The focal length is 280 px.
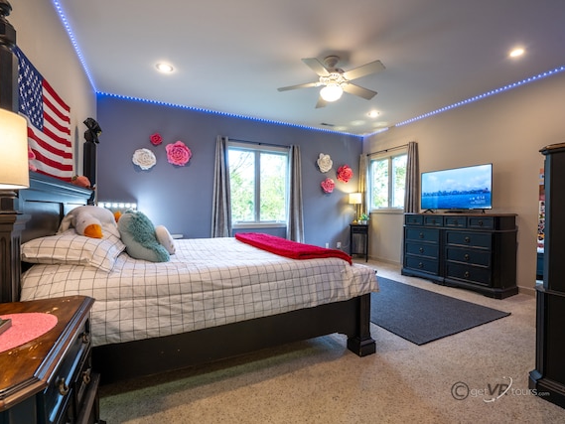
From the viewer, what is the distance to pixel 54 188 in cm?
178

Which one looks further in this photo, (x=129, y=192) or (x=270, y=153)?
(x=270, y=153)

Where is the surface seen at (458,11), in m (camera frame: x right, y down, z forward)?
(1.41, -1.61, 2.29)

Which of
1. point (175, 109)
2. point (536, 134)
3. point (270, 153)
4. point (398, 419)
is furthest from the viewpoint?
point (270, 153)

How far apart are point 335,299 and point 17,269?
1.79 metres

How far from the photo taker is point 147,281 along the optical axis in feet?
4.96

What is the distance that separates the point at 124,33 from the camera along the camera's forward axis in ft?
8.37

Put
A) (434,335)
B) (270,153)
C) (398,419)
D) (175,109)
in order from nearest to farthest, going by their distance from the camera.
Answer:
(398,419) → (434,335) → (175,109) → (270,153)

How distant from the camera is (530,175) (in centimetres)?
364

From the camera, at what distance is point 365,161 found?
6059 millimetres

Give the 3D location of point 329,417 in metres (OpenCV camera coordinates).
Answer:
(0.25, 1.11, 1.53)

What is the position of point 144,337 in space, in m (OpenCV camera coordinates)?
(-0.73, 0.66, 1.48)

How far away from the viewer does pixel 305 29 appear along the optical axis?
2505 mm

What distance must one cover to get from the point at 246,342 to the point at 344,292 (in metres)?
0.77

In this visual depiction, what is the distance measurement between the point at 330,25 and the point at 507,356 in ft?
9.92

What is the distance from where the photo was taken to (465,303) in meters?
3.34

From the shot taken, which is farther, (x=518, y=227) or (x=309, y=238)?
(x=309, y=238)

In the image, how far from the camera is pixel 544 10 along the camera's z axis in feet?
7.45

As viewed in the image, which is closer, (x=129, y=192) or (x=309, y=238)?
(x=129, y=192)

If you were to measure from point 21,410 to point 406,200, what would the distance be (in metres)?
5.26

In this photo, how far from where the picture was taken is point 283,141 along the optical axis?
17.6 ft

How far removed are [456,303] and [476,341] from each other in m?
0.98

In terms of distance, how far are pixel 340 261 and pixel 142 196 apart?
3354 mm
